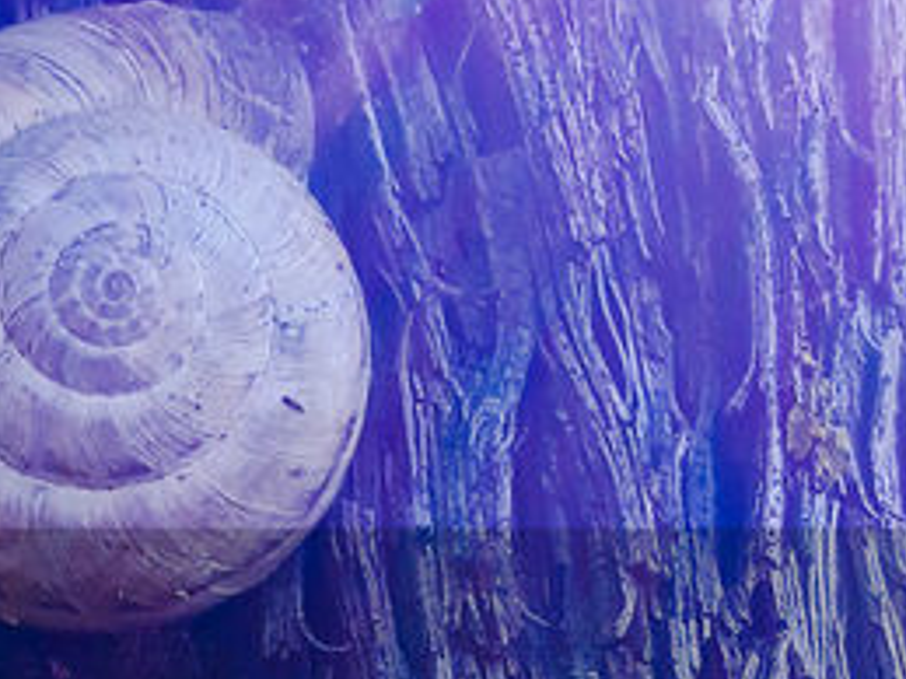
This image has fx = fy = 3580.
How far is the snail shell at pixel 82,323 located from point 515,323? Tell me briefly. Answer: Just about 0.6 inches.
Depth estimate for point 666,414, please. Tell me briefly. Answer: Around 4.5 inches.
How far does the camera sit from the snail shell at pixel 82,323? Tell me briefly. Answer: 4.3 inches, roughly.
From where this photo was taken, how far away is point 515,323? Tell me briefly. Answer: Estimated at 4.5 inches.
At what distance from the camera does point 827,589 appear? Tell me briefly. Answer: It's about 4.6 inches away.
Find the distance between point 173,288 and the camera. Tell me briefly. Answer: Looks like 4.3 inches.
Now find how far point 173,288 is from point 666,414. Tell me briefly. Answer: 0.7 inches or so.
